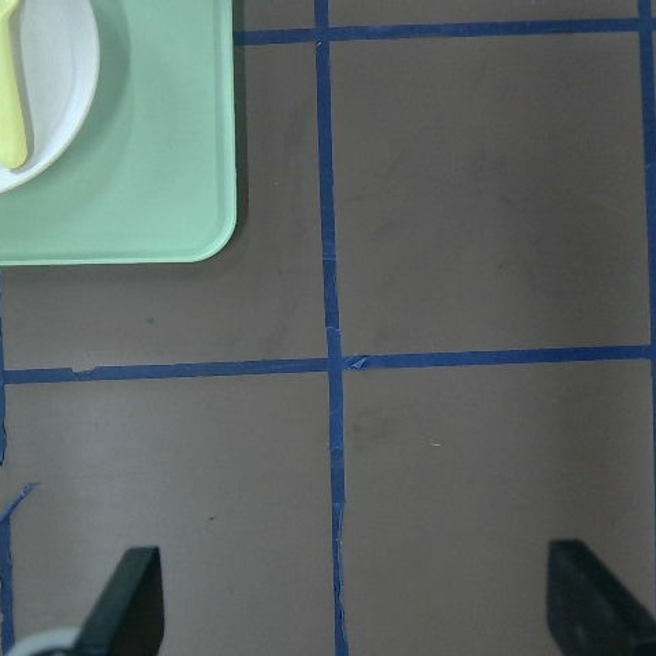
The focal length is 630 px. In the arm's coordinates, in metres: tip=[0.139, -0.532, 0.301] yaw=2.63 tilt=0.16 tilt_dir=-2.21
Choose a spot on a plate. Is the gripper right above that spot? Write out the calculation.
Plate: at (62, 75)
Where the gripper would land: (317, 429)
Gap right in the picture: about -0.176 m
Gap up in the picture: about 0.258 m
Picture right, in the arm's axes = (cos(yaw), sin(yaw)) = (cos(2.63), sin(2.63)) = (-0.872, 0.490)
Picture up, in the arm's axes = (-sin(yaw), cos(yaw)) = (-0.490, -0.872)
Move = gap right * picture right + gap up * picture up = -0.176 * (-0.872, 0.490) + 0.258 * (-0.490, -0.872) = (0.027, -0.311) m
Goal = tip + move = (0.139, -0.532) + (0.027, -0.311) = (0.166, -0.843) m
Length of the move = sqrt(0.027^2 + (-0.311)^2) = 0.312 m
Lined up (within 0.02 m)? 0.312 >= 0.02, so no
